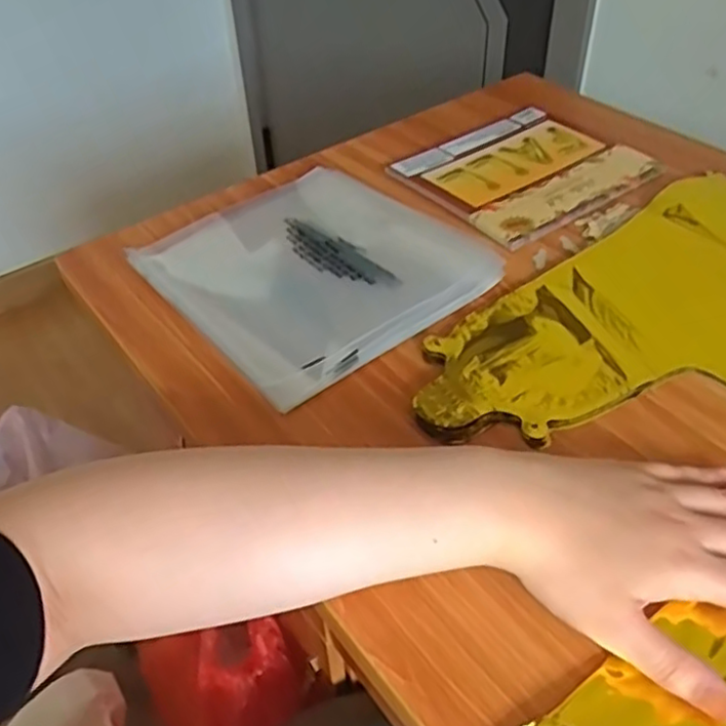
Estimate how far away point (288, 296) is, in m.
0.536
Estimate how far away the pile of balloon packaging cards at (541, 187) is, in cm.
63.6
